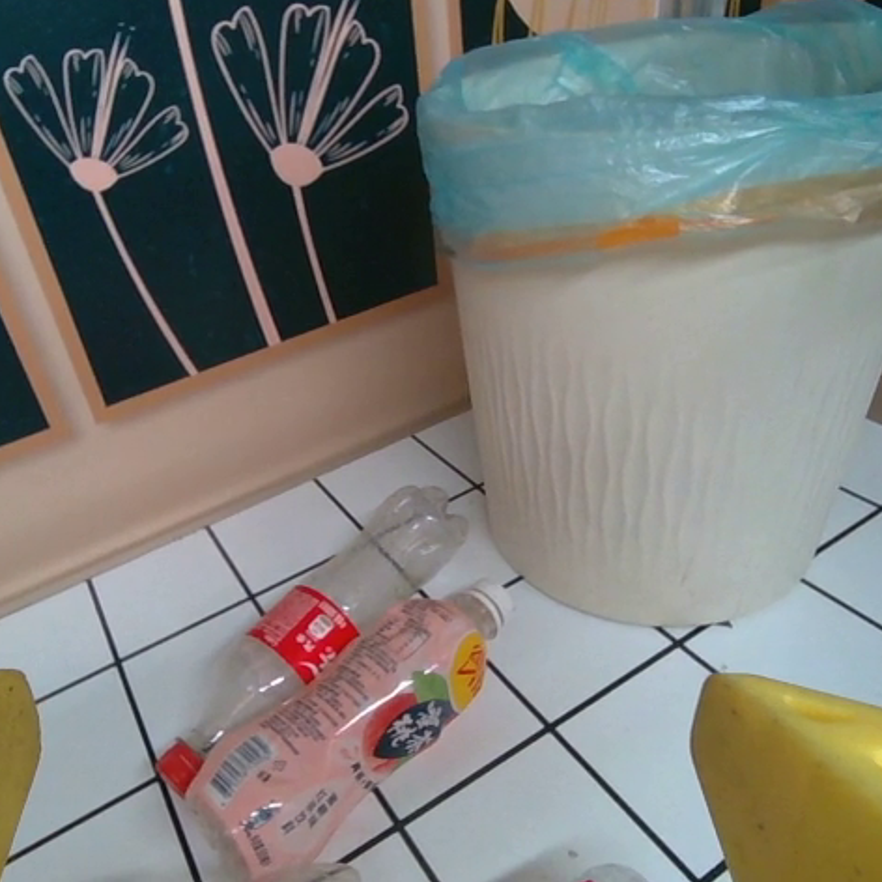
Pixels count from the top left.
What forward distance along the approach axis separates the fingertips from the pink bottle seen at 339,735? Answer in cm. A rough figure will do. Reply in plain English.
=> Depth-wise, along the approach, the pink bottle seen at 339,735 lies in front of the fingers by 19cm.
